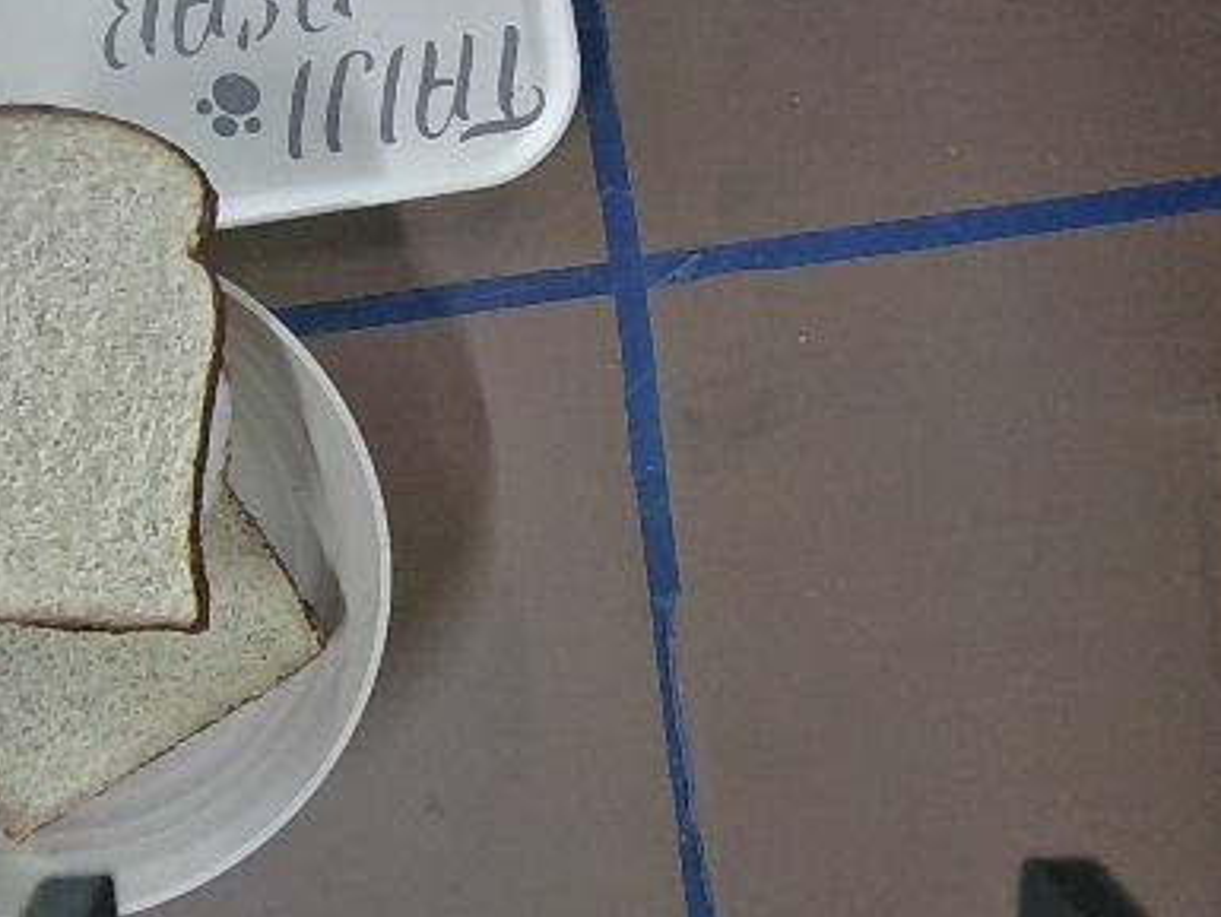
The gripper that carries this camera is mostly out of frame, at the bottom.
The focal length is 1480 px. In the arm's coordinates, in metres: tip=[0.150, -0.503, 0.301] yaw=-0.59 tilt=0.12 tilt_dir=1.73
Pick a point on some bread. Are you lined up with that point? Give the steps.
Bread: pixel (17, 353)
Spot straight below the gripper: (572, 526)
Error right in the image ≈ -0.140 m
Error up in the image ≈ 0.059 m
Image right, in the arm's axes = (cos(yaw), sin(yaw)) = (cos(-0.59), sin(-0.59)) = (0.831, -0.556)
Image up, in the arm's axes = (-sin(yaw), cos(yaw)) = (0.556, 0.831)
Move = error right · image right + error up · image up = -0.140 · (0.831, -0.556) + 0.059 · (0.556, 0.831) = (-0.084, 0.127) m
Target = tip + move = (0.150, -0.503) + (-0.084, 0.127) = (0.066, -0.376) m
Distance to move = √((-0.084)² + 0.127²) = 0.152 m
Lined up (within 0.02 m)? 0.152 ≥ 0.02, so no
